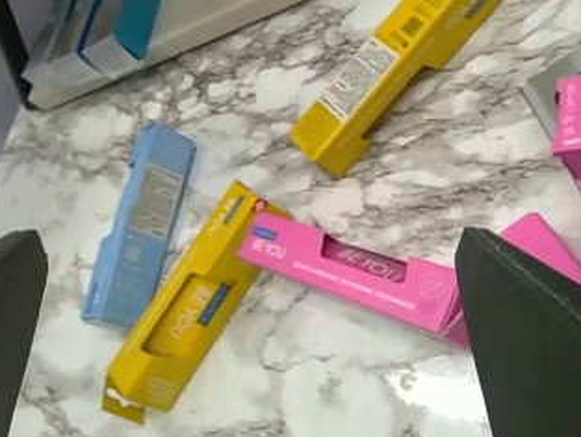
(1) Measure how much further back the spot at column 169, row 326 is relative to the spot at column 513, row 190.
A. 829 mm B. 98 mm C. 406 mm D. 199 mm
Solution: B. 98 mm
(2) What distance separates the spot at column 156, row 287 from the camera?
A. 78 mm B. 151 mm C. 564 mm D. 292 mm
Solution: C. 564 mm
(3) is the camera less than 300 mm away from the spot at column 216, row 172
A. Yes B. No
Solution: B. No
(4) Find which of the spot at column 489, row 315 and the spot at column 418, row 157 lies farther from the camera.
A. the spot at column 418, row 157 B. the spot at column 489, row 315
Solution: A. the spot at column 418, row 157
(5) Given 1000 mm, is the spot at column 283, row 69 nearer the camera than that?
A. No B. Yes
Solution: B. Yes
